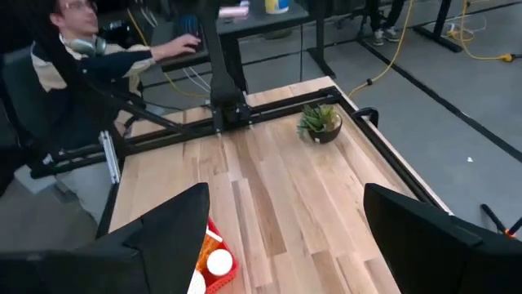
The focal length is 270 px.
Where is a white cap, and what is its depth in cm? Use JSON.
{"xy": [220, 257], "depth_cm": 48.2}
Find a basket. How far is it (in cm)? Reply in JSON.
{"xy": [214, 282], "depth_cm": 48.7}
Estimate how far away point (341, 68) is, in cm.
278.5
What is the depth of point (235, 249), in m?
0.57
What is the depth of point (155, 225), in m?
0.07
